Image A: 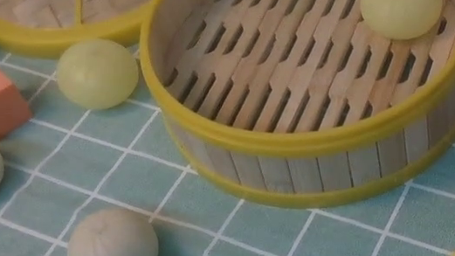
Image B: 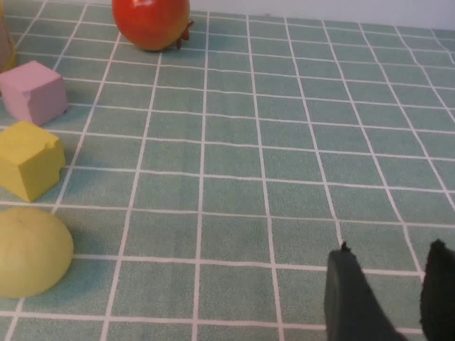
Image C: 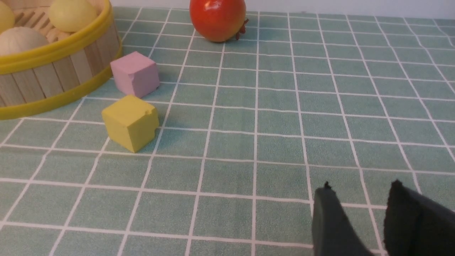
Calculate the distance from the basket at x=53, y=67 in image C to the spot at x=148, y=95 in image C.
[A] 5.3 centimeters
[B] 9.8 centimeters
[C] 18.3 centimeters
B
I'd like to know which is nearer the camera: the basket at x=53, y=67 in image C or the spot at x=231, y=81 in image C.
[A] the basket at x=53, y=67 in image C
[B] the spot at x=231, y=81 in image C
A
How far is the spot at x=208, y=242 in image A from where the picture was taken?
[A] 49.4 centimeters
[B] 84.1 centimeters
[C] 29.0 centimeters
A
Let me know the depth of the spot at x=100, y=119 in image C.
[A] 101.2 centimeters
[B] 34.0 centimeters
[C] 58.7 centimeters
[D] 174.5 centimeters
B
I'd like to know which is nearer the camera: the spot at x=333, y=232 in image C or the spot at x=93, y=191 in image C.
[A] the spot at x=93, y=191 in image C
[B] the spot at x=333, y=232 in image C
B
